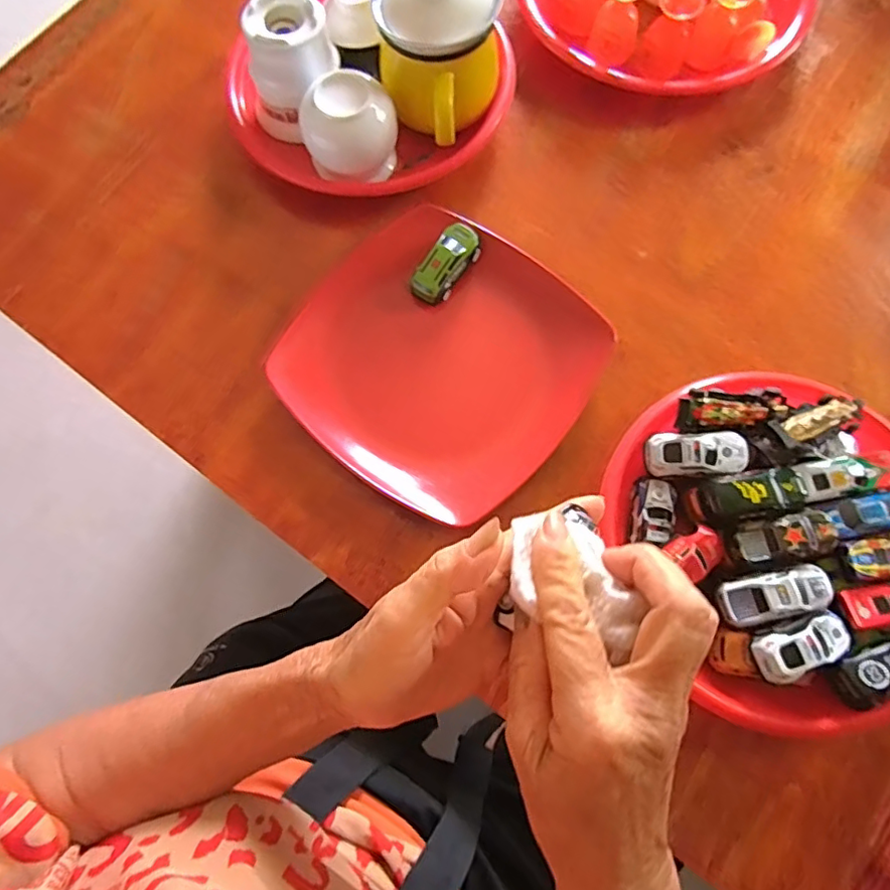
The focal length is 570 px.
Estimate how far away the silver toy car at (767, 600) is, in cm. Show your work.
Edges: (718, 609), (831, 582)
Real size ≈ 7.1 cm
Size in the image = √((831 − 718)² + (609 − 582)²) = 116 px
Depth = focal length × real size / size in the image = 570 × 7.1 / 116 = 34.9 cm
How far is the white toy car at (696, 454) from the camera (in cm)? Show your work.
Edges: (643, 455), (750, 453)
Real size ≈ 7.1 cm
Size in the image = √((750 − 643)² + (455 − 453)²) = 107 px
Depth = focal length × real size / size in the image = 570 × 7.1 / 107 = 37.8 cm
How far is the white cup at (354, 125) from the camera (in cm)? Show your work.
Edges: (350, 69), (350, 180)
Real size ≈ 8.9 cm
Size in the image = 180 − 69 = 111 px
Depth = focal length × real size / size in the image = 570 × 8.9 / 111 = 45.7 cm
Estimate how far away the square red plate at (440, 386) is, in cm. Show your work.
Edges: (327, 275), (557, 449)
Real size ≈ 21.3 cm
Size in the image = √((557 − 327)² + (449 − 275)²) = 288 px
Depth = focal length × real size / size in the image = 570 × 21.3 / 288 = 42.2 cm
